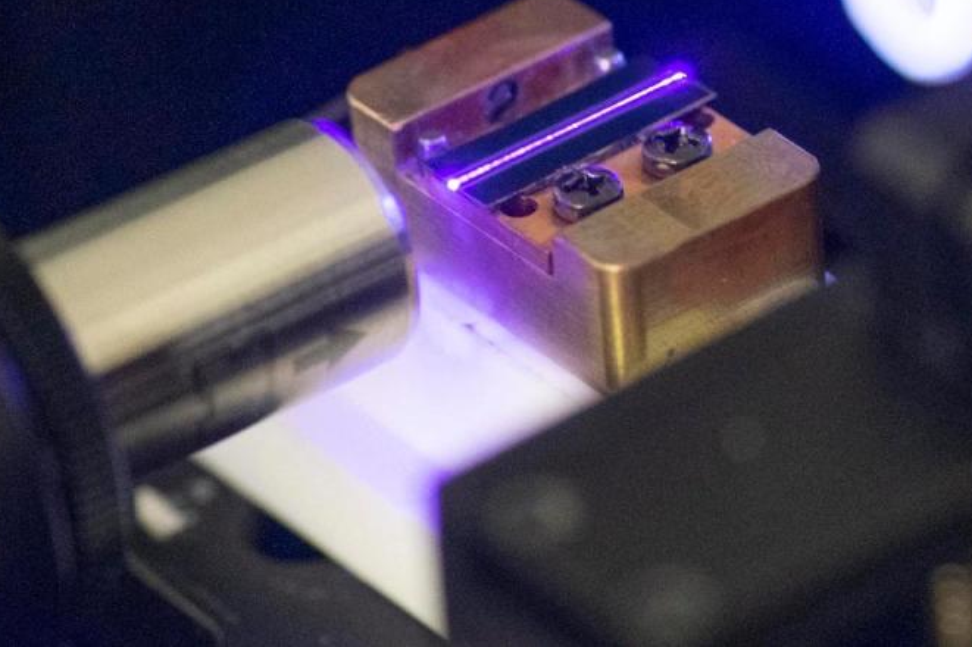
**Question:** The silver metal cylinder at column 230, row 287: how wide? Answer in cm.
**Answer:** Probably around 1.9 cm.

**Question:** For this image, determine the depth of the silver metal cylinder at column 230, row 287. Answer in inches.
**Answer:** Estimated at 11.6 in.

